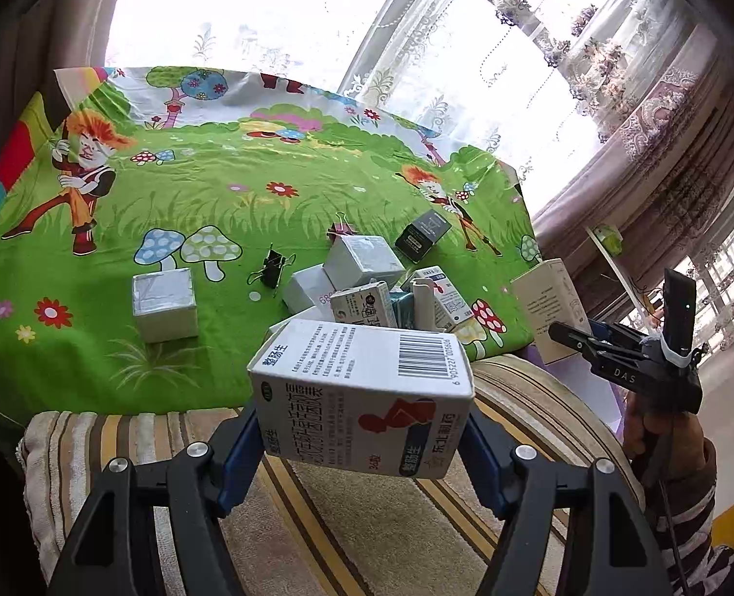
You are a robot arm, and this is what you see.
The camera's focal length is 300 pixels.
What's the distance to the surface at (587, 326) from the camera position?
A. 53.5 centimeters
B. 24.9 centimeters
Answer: B.
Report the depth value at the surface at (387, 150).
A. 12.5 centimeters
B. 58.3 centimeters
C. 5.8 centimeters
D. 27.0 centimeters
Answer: B.
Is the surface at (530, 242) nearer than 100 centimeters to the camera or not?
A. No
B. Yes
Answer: B.
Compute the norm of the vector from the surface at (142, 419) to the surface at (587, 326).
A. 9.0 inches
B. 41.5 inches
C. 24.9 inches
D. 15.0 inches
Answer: D.
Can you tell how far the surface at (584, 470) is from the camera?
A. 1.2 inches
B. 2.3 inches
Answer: B.
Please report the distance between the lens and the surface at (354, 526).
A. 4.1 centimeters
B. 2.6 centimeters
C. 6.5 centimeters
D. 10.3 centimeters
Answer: D.
